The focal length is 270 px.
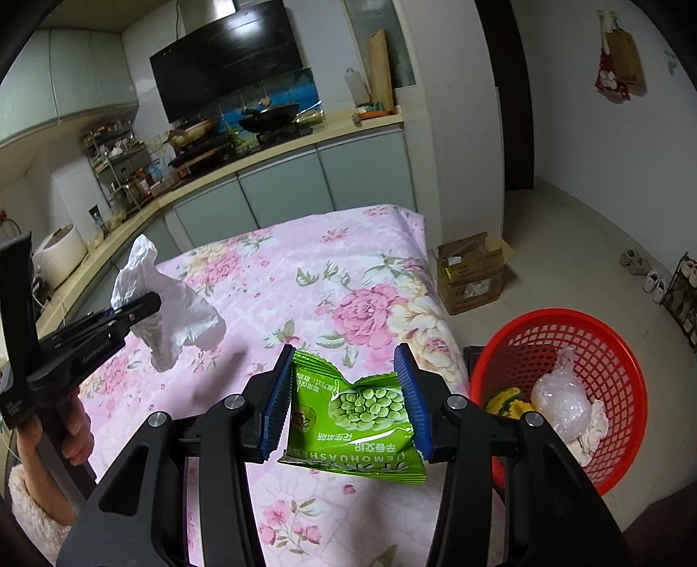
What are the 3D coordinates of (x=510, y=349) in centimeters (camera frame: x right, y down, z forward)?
(17.2, 6.6, 23.7)

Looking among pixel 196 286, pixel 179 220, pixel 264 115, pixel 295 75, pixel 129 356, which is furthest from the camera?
pixel 295 75

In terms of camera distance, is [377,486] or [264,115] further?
[264,115]

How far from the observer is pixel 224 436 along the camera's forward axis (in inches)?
2.29

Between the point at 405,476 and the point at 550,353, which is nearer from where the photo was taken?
the point at 405,476

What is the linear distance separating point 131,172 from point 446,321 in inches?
67.95

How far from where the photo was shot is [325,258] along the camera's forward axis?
1.205 feet

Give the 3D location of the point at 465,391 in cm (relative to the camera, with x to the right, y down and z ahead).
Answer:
(9.8, 8.7, 19.4)

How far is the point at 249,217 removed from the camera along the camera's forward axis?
114.2 cm

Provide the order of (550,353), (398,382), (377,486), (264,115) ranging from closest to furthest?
(398,382)
(377,486)
(550,353)
(264,115)

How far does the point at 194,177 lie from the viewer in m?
1.100

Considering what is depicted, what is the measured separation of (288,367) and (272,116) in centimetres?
127.8

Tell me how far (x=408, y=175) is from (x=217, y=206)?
88.1 centimetres

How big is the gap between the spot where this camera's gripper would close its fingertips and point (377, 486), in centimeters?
10.2

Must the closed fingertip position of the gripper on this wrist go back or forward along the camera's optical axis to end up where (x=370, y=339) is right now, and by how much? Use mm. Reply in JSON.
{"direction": "forward", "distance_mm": 118}

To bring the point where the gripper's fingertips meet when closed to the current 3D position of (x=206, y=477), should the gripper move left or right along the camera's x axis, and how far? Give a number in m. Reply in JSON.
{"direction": "left", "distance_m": 0.033}

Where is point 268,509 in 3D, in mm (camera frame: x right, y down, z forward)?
(-58, 167, 142)

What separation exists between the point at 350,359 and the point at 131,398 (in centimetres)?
30.8

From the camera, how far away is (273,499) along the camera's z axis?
0.487 feet

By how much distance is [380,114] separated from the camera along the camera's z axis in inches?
38.95

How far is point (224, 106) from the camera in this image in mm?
1211

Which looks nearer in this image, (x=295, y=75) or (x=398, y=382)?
(x=398, y=382)

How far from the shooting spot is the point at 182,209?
1.051 m

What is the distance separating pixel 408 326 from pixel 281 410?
182 millimetres

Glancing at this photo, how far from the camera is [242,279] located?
15.47 inches

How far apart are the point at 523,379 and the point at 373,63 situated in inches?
51.30

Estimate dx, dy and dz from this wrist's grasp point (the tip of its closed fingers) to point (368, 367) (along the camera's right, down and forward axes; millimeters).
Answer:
(19, 34, 96)
